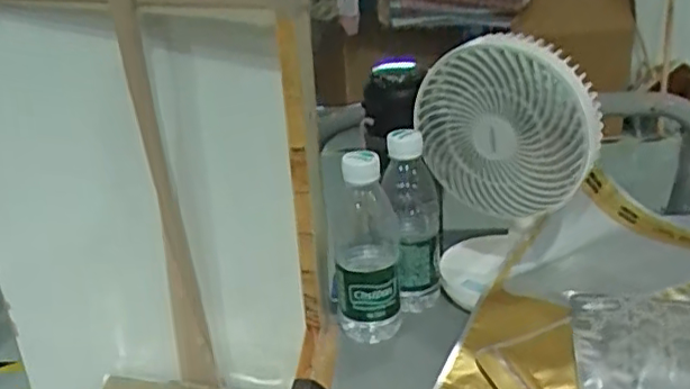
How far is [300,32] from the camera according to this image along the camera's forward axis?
582mm

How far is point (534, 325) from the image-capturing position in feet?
1.957

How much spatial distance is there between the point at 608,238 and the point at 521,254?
8.7cm

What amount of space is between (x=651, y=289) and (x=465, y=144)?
0.221 metres

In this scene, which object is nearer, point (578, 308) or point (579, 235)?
point (578, 308)

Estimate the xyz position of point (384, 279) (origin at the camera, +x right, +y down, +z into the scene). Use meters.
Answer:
(0.036, 0.076, 0.600)

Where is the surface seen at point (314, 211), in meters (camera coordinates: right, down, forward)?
(-0.027, 0.015, 0.591)

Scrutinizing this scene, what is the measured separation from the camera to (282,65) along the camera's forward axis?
59.1 cm

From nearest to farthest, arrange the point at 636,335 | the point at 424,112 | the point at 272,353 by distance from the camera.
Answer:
the point at 636,335, the point at 424,112, the point at 272,353

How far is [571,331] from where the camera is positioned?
591 mm

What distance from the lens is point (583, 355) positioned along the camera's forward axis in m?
0.557

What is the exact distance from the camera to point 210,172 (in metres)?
0.664

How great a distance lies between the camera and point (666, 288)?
24.54 inches

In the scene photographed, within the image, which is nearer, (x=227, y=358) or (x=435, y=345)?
(x=435, y=345)

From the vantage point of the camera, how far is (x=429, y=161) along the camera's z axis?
2.129 ft

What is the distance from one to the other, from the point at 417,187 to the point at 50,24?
1.179 feet

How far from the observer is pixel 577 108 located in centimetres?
53.6

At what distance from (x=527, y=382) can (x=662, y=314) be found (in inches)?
5.60

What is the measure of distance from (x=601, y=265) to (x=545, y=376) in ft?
0.497

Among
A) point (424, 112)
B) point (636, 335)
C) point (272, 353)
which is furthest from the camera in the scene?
point (272, 353)

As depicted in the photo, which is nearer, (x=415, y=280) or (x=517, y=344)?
(x=517, y=344)

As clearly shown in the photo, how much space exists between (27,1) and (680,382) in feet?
1.915

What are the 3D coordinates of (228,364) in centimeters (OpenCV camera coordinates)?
(-13.1, 19.2, 75.1)
